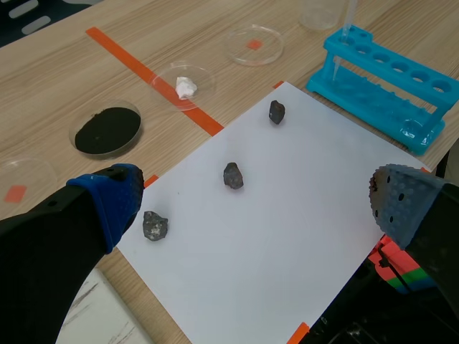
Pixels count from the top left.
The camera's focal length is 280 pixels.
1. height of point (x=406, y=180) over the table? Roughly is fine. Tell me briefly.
Measured up from the table, point (x=406, y=180) is at 191 mm.
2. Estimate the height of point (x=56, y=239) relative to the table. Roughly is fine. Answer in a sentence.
Relative to the table, the height of point (x=56, y=239) is 203 mm.
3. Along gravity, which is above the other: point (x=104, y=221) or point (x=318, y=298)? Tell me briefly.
Of point (x=104, y=221) and point (x=318, y=298), point (x=104, y=221) is higher.
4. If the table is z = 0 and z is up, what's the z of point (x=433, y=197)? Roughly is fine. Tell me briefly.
Point (x=433, y=197) is 197 mm above the table.
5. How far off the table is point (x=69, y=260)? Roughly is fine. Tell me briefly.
Point (x=69, y=260) is 195 mm above the table.
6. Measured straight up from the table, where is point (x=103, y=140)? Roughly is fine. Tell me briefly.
Measured up from the table, point (x=103, y=140) is at 0 mm.
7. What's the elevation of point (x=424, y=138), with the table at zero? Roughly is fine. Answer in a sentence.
Relative to the table, the height of point (x=424, y=138) is 18 mm.
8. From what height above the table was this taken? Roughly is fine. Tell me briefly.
The lens's height over the table is 269 mm.
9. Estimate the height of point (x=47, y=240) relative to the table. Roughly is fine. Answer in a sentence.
Relative to the table, the height of point (x=47, y=240) is 205 mm.
